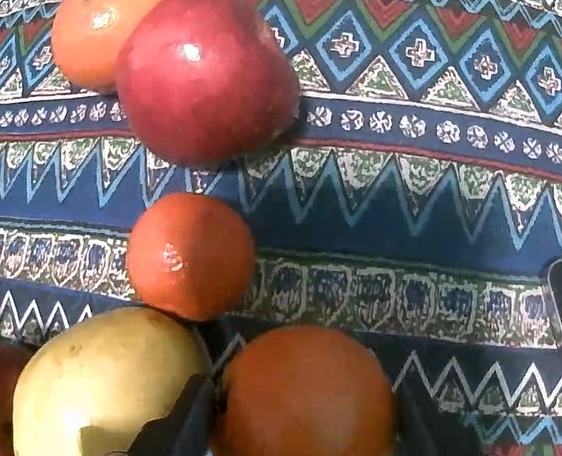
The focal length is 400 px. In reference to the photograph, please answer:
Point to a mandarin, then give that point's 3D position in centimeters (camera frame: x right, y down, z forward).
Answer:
[188, 262], at (-3.0, 1.1, 12.9)

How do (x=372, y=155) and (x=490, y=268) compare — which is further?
(x=372, y=155)

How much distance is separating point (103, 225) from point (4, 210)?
0.230 ft

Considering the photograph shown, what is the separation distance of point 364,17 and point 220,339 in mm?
166

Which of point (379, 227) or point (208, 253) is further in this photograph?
point (379, 227)

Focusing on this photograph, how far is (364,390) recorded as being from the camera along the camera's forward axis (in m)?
0.092

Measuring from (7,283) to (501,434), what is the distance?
243 millimetres

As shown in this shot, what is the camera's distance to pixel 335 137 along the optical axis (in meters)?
0.175

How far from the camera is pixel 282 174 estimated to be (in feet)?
0.573

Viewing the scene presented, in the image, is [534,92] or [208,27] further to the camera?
[534,92]

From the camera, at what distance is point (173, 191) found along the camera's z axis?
7.04 inches

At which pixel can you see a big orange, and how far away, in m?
[304, 425], 0.086 m

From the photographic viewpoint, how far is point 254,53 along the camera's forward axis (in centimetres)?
12.3

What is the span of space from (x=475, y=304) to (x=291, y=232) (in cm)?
8.2

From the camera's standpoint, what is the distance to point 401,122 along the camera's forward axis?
17.3cm

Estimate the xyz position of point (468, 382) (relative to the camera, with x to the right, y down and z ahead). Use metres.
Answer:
(0.075, 0.060, 0.139)

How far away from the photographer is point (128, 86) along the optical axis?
128mm

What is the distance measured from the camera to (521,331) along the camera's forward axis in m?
0.141

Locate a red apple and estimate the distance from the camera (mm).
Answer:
[204, 75], 120 mm

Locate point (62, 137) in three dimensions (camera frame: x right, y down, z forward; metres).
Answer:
(-0.118, -0.053, 0.192)
